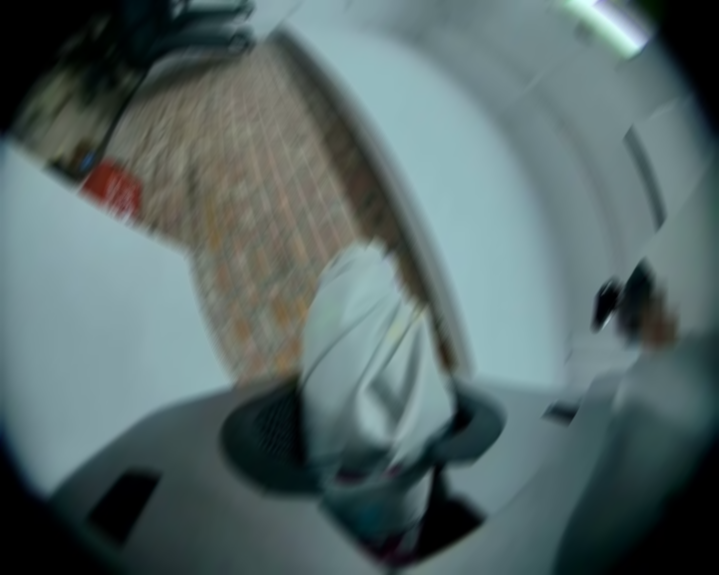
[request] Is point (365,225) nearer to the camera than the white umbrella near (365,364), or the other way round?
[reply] white umbrella near (365,364)
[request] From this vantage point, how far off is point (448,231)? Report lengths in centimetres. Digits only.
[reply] 47.8
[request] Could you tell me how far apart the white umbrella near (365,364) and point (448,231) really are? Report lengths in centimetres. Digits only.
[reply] 53.1
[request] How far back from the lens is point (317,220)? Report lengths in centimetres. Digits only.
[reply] 50.4
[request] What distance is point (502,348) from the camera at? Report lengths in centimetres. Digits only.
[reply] 51.5
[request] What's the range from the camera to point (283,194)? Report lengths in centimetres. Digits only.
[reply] 47.9
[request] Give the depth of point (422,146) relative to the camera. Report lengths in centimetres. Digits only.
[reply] 50.0
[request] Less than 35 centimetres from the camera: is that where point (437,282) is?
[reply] no
